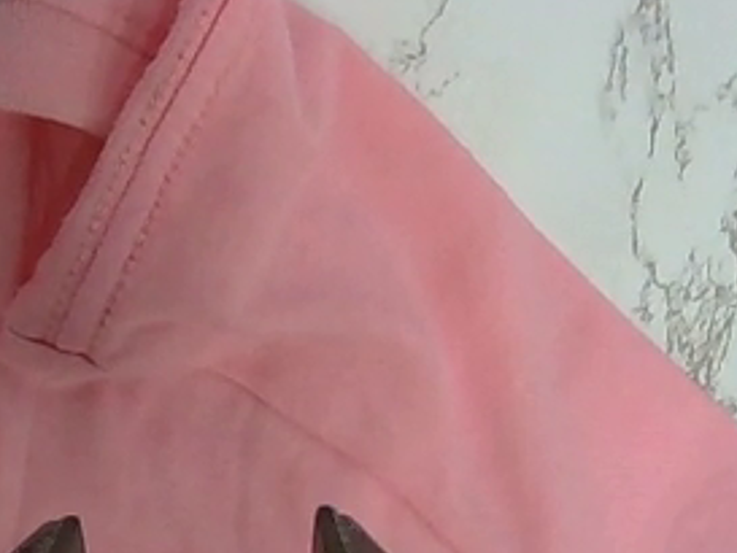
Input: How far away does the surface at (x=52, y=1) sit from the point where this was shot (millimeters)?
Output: Around 153 millimeters.
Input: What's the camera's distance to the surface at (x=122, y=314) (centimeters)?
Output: Maybe 16.4 centimeters.
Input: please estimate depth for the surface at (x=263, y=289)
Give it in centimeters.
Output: The surface at (x=263, y=289) sits about 18.0 centimeters away.
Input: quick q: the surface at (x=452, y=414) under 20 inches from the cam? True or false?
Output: True.
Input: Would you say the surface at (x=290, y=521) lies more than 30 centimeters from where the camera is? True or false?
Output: False.
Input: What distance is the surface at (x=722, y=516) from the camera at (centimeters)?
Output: About 28.9 centimeters from the camera.
